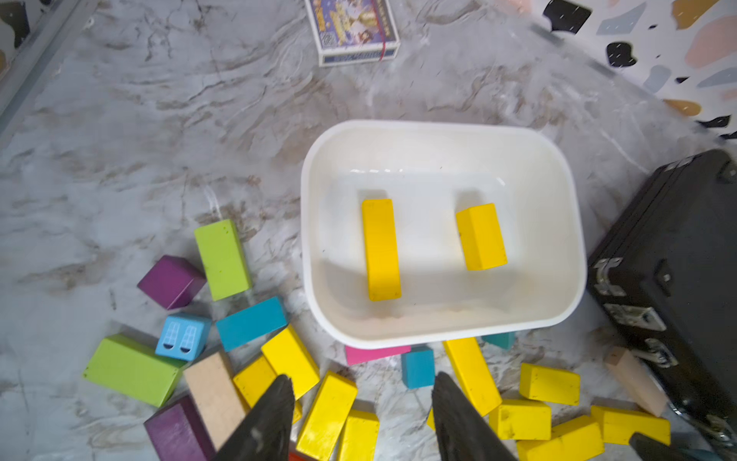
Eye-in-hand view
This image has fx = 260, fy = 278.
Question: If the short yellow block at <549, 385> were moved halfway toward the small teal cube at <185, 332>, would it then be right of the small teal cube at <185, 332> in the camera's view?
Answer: yes

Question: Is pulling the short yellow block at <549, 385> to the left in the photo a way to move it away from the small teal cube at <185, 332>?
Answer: no

